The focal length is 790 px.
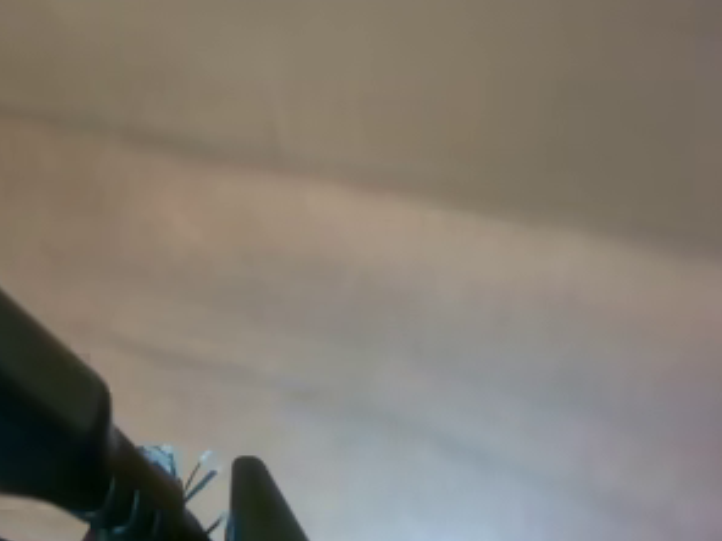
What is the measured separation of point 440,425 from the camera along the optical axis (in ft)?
1.678

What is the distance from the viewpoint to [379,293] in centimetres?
55.3

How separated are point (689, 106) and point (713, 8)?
66mm

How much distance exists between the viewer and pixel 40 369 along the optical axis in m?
0.070

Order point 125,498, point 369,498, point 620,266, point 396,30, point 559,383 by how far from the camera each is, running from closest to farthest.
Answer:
point 125,498 → point 396,30 → point 369,498 → point 559,383 → point 620,266

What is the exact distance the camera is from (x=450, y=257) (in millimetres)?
566

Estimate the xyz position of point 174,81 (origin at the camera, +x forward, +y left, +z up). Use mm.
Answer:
(538, 131, 133)

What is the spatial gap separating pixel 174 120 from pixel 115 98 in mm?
49

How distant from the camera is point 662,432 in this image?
1.668 ft

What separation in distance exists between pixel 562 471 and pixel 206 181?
0.315 metres

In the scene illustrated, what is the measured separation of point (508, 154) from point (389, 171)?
0.090 m

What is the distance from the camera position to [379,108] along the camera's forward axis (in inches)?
19.88

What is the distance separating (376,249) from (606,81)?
197 millimetres

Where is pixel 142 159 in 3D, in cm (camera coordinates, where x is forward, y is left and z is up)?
(61.4, 17.5, 8.9)

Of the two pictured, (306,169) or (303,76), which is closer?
(303,76)

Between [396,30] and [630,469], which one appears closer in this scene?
[396,30]

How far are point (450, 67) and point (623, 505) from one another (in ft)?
0.873

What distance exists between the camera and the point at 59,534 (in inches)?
18.91

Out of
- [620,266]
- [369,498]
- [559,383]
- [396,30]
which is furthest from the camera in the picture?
[620,266]

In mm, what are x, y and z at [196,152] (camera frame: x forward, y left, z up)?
(611, 130, 94)

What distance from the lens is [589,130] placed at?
473 mm

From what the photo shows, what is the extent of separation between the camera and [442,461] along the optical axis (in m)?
0.501

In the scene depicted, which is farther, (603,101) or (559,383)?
(559,383)
